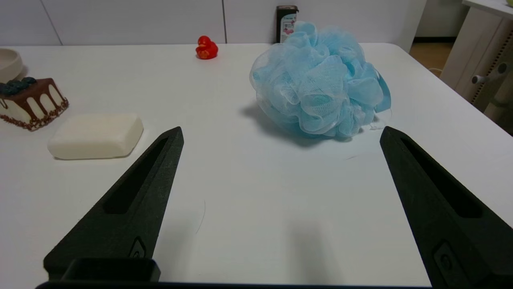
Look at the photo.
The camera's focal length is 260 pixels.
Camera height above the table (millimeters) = 192
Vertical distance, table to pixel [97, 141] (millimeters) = 23
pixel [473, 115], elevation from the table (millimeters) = 0
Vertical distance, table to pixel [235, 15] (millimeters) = 59
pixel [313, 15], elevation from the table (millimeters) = 59
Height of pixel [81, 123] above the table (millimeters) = 26
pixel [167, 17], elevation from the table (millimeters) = 56
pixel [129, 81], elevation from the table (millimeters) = 0
